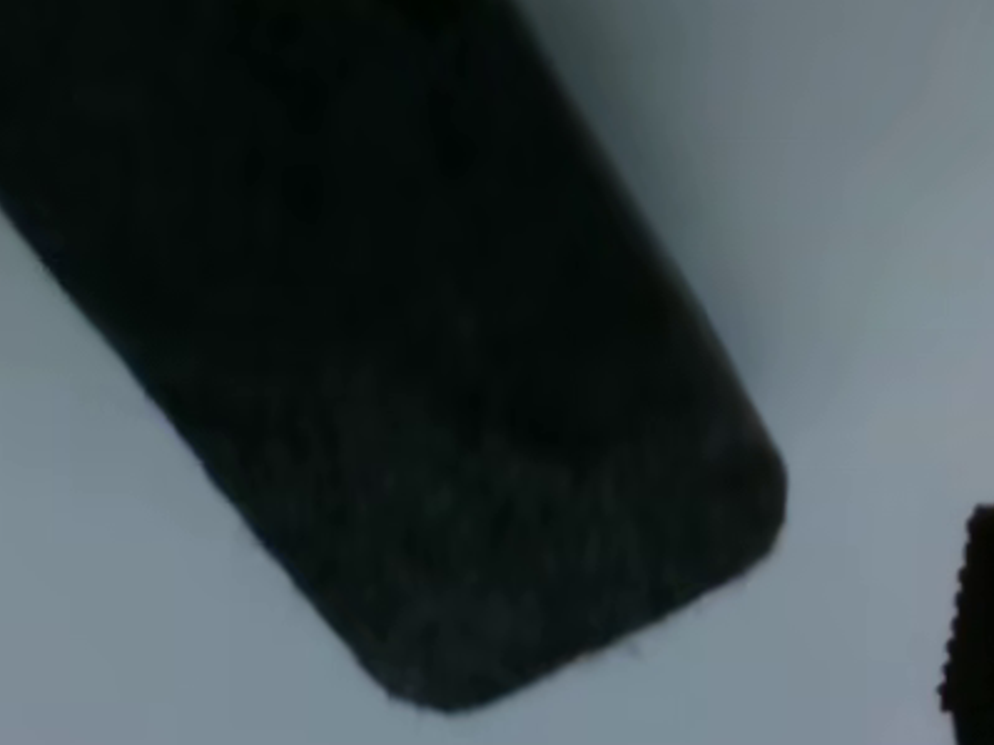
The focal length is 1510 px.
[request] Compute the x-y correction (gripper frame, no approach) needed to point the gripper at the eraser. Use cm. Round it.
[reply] Move 1cm left and 3cm up.
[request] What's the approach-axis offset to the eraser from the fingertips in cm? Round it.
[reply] About 3cm.
